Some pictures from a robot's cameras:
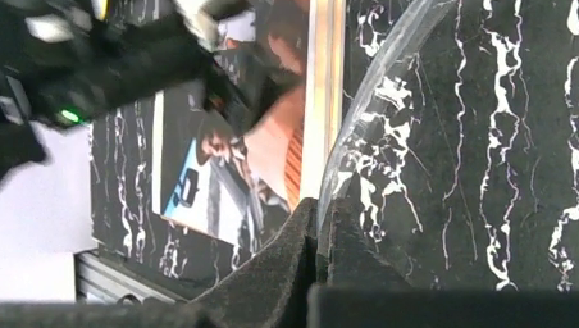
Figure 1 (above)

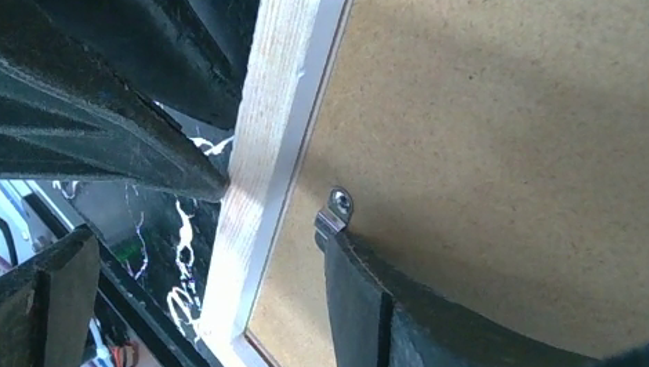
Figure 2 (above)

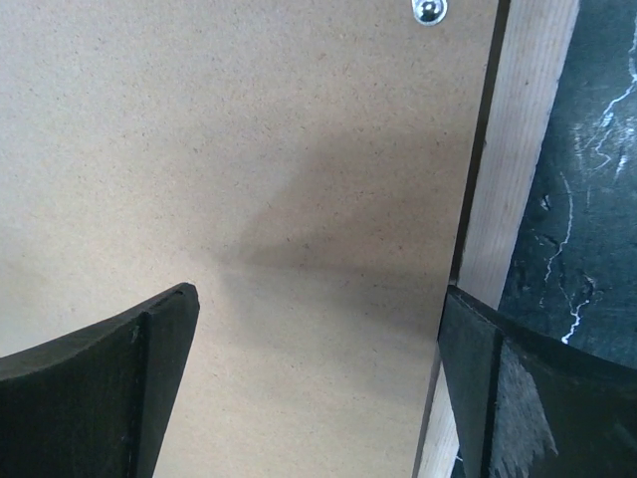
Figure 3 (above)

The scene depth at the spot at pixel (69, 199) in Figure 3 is 21.5cm.
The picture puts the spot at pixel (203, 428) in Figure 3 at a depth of 27.7cm.
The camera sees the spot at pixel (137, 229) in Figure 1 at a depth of 84.7cm.
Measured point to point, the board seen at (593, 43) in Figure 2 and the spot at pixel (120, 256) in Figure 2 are 28.0cm apart.
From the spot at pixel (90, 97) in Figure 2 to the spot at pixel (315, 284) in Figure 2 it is 8.1cm.
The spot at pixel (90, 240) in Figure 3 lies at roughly 22.4cm from the camera.
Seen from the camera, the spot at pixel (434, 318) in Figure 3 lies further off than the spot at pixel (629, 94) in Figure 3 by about 5.8cm.
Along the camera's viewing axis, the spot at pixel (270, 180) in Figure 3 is 16.9cm out.
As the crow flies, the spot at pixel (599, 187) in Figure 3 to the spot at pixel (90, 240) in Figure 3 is 22.6cm.
